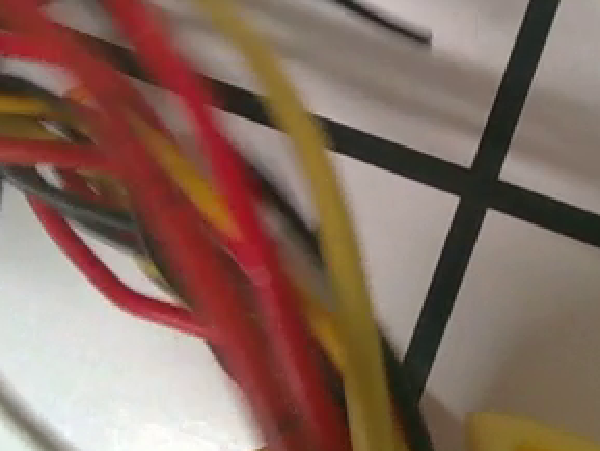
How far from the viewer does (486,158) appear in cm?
10.5

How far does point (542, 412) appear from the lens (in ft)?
0.330

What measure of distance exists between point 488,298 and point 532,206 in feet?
0.043

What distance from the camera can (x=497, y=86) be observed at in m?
0.104

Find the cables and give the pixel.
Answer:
(59,42)

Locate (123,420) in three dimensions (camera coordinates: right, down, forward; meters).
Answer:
(-0.026, 0.029, 0.129)

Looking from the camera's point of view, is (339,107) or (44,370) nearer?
(339,107)

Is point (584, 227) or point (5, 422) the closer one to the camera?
point (584, 227)

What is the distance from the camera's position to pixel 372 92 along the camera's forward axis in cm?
11.2

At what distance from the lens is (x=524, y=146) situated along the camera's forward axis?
102 millimetres

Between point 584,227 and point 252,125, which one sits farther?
point 252,125

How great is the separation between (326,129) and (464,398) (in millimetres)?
40

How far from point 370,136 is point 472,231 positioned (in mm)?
19

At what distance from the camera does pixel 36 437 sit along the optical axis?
0.449 feet

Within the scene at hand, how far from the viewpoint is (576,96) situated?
0.099 meters

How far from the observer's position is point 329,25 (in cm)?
11.5

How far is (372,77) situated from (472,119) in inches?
0.61

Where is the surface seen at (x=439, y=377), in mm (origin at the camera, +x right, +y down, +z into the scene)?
(18, 20, 107)
